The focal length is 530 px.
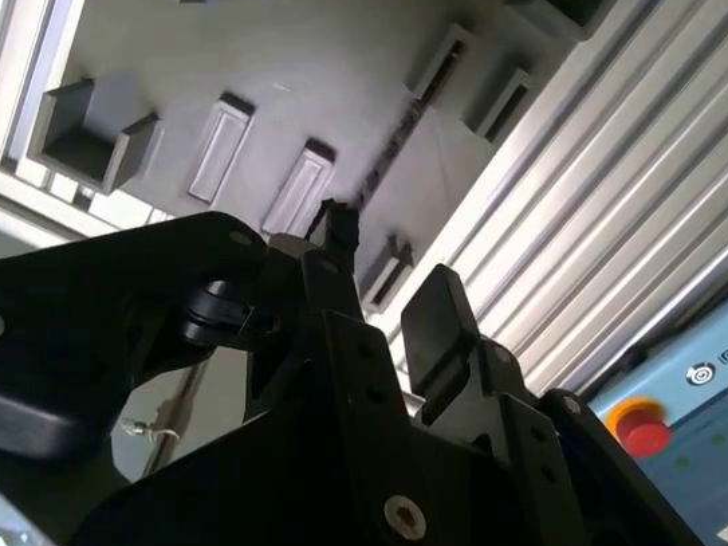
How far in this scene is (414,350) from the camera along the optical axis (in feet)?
0.455

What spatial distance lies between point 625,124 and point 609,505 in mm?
244

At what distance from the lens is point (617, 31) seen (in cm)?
26.1

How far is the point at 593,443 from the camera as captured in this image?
101 mm

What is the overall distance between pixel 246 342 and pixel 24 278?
1.59 inches

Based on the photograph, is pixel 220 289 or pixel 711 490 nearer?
pixel 220 289

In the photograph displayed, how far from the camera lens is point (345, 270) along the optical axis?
0.386 ft

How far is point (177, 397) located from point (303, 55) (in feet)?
1.229

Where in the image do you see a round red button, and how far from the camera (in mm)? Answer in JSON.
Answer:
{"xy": [637, 427], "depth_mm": 318}

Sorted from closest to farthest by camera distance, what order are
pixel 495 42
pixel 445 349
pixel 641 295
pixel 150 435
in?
pixel 445 349 < pixel 495 42 < pixel 641 295 < pixel 150 435

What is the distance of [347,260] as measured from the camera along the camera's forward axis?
0.123 metres

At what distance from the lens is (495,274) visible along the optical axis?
1.059 feet

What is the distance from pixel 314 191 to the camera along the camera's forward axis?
28.2 centimetres

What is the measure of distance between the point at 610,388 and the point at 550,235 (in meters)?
0.111

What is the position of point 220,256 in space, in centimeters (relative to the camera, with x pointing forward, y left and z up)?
(9.9, 2.7, 0.3)

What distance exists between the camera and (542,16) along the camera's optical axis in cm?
22.6

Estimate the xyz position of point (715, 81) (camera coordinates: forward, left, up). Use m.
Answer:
(0.272, -0.181, 0.099)

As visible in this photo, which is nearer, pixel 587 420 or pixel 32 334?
pixel 32 334

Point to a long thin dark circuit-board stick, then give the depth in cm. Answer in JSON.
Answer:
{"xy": [394, 140], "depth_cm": 27.5}
